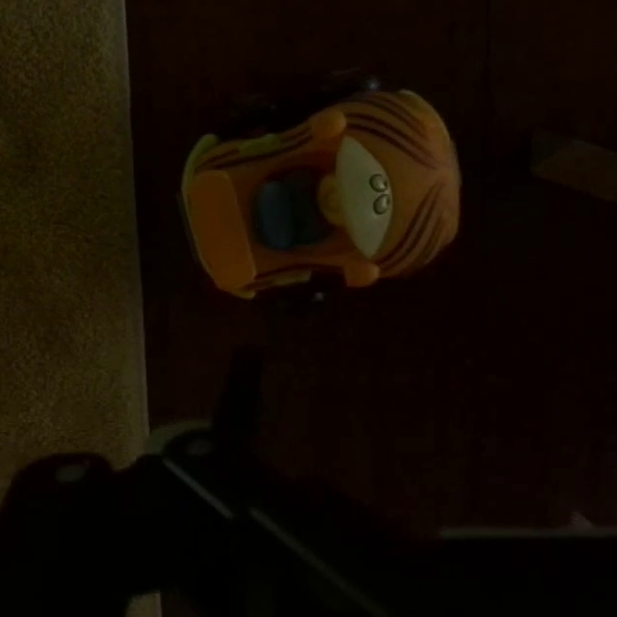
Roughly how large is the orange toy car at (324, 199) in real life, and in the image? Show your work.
Real size: about 11.4 cm
Edges: (192, 236), (456, 163)
Apparent size = sqrt((456 - 192)^2 + (236 - 163)^2) = 274 px
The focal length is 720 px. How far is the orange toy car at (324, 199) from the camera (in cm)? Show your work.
Depth = focal length * real size / apparent size = 720 * 11.4 / 274 = 30.0 cm
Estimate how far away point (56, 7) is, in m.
0.309
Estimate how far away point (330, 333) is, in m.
0.362
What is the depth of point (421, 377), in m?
0.371
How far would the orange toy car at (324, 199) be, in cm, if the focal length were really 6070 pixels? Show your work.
Depth = focal length * real size / apparent size = 6070 * 11.4 / 274 = 252.5 cm
